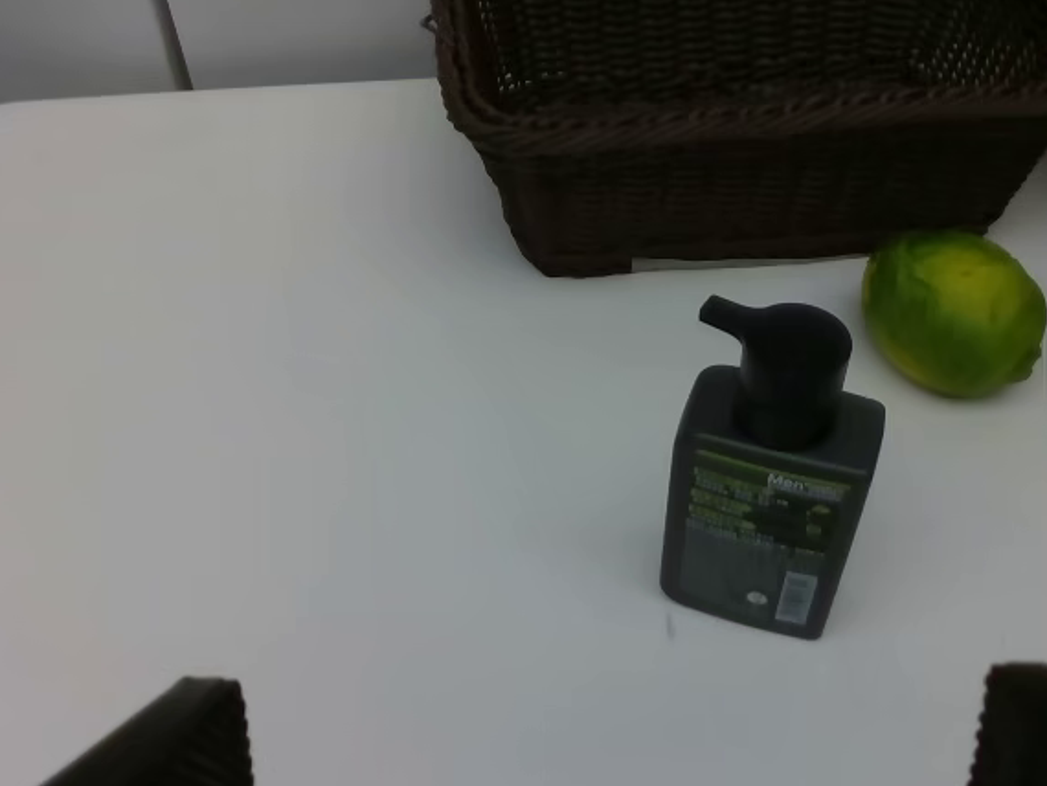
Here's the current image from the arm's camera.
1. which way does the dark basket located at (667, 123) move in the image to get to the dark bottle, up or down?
Down
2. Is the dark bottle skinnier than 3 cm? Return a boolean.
False
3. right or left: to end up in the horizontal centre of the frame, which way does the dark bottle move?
Left
